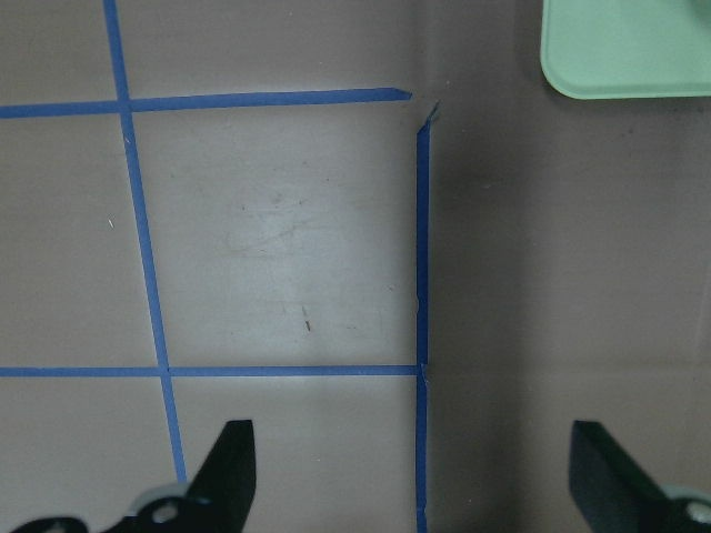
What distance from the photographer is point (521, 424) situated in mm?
478

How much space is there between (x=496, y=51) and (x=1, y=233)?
1.463 feet

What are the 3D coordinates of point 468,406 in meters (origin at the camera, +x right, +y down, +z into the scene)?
(0.101, 0.128, 0.477)

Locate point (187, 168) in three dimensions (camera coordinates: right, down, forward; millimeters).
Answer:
(-143, -84, 429)

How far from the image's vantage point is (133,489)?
1.714ft

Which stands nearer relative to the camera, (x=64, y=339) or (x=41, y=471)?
(x=64, y=339)

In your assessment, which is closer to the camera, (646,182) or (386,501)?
(646,182)

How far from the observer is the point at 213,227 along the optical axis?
0.44 meters

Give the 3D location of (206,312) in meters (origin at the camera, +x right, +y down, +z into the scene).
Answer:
(-0.137, 0.040, 0.464)

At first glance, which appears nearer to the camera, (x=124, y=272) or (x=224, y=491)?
(x=224, y=491)

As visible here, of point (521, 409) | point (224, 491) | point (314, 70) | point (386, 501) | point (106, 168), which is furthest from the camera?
point (386, 501)

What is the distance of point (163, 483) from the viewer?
0.52m

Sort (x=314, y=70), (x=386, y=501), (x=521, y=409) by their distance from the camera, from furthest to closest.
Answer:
1. (x=386, y=501)
2. (x=521, y=409)
3. (x=314, y=70)

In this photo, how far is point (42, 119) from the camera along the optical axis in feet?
1.40

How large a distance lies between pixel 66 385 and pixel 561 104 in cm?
50.8

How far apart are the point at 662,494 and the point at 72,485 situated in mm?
574

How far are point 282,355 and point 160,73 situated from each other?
0.850 feet

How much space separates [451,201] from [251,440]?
0.32 meters

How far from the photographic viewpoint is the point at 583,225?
0.42 meters

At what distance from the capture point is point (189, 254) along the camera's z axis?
1.476 ft

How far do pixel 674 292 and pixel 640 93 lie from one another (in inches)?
6.65

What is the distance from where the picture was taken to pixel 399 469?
49.9 cm

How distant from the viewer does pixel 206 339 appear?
1.548 feet
